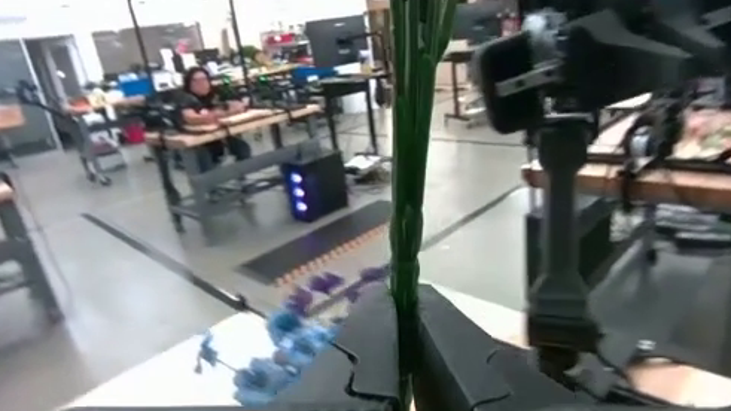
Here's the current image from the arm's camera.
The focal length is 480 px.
Q1. Can you tell if pixel column 314, row 152 is closer to the camera than pixel column 636, row 283? Return JSON.
A1. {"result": false}

Q2. Along the viewing direction, how far away is pixel column 119, row 131? (Unit: feet) Return JSON.
A2. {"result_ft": 16.6}

Q3. I'd like the distance from the camera to pixel column 69, row 323. (Unit: feet) Return JSON.
A3. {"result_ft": 8.6}

Q4. please estimate depth for pixel column 637, row 222
(Unit: feet) Return JSON.
A4. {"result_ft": 7.8}

